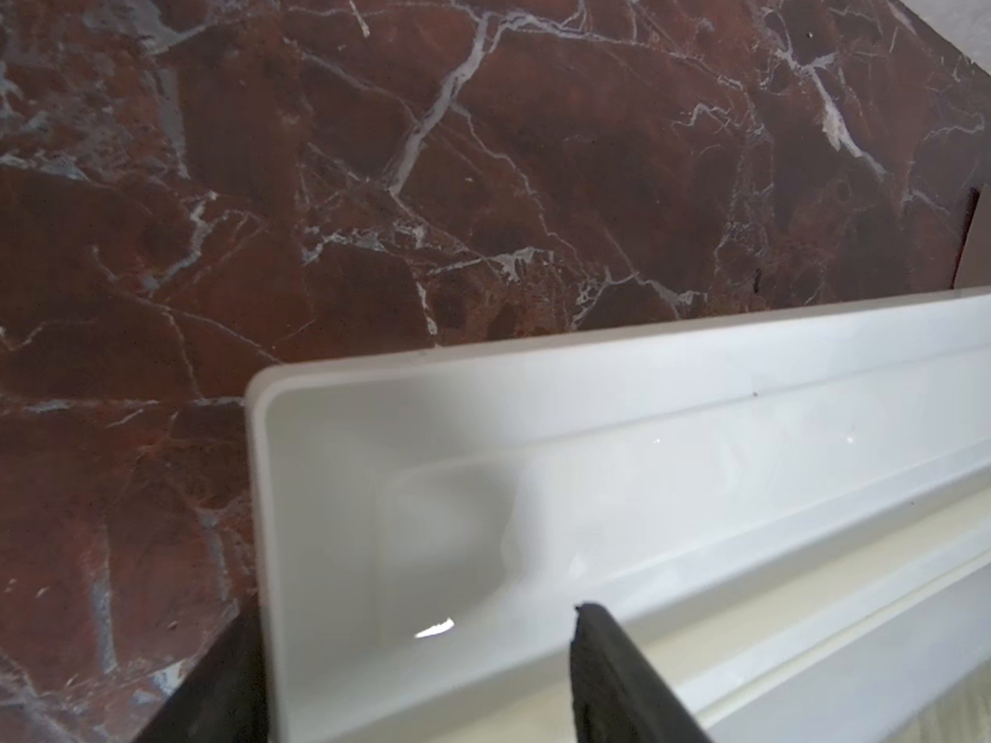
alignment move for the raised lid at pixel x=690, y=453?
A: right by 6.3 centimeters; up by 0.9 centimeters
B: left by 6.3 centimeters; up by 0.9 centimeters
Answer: A
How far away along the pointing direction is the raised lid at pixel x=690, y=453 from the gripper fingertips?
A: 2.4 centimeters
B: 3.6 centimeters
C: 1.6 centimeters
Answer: B
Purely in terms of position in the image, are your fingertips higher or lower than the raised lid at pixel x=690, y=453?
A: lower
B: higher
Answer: A
